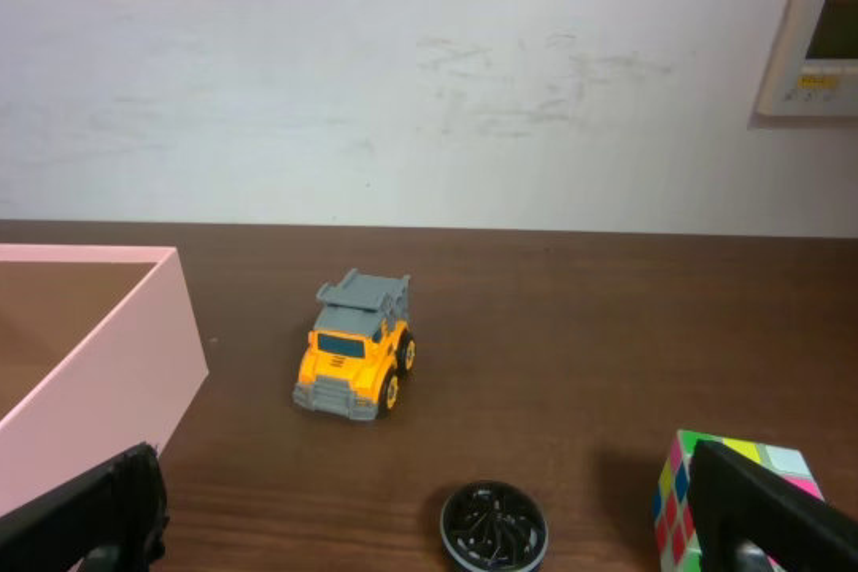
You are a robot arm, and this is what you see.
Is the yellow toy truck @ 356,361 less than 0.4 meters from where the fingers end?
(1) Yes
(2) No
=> (1) Yes
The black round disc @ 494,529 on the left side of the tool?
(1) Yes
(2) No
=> (2) No
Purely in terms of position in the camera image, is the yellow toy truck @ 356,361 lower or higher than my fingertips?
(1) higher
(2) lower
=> (1) higher
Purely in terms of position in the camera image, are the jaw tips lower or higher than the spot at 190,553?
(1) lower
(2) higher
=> (2) higher
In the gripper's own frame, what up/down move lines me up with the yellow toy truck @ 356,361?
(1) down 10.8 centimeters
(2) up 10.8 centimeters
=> (1) down 10.8 centimeters
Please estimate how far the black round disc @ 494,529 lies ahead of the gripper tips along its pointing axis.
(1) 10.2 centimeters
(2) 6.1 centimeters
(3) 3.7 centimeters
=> (1) 10.2 centimeters
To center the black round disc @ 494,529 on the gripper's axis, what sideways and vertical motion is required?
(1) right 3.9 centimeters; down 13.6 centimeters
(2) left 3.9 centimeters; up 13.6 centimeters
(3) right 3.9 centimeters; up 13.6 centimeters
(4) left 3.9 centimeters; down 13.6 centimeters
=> (1) right 3.9 centimeters; down 13.6 centimeters
